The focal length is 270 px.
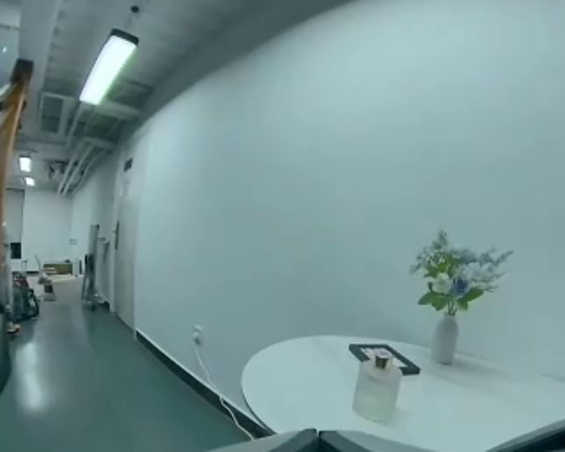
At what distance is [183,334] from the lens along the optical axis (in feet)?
5.382

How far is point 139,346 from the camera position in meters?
2.086

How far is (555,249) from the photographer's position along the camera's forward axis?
0.501m

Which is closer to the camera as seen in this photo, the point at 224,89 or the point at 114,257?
the point at 224,89

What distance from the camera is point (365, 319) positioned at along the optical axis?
82.5cm

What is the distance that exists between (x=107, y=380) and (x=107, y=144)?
304.8 cm

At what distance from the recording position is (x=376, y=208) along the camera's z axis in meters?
0.877

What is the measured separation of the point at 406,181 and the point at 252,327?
0.900m

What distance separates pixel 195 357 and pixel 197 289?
435 millimetres

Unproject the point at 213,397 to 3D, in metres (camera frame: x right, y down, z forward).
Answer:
(-0.441, 0.989, 1.352)

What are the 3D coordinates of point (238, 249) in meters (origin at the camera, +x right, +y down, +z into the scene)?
(-0.219, 0.109, 1.331)

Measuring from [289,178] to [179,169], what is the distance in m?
1.072

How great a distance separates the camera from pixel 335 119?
1.058 meters

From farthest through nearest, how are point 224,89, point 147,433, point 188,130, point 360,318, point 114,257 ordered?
point 114,257 > point 188,130 > point 224,89 > point 147,433 > point 360,318

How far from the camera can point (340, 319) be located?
891 mm

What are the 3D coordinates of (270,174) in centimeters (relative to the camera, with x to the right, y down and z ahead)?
(-5.7, -23.3, 125.2)

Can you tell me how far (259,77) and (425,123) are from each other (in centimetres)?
98.0

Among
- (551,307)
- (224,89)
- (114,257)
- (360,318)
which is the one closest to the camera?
(551,307)

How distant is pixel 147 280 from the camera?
2.113m

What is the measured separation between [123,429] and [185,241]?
1.154 metres

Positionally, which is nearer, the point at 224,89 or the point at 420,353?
the point at 420,353

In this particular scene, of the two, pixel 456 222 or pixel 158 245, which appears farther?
pixel 158 245

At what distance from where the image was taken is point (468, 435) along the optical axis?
0.251 metres
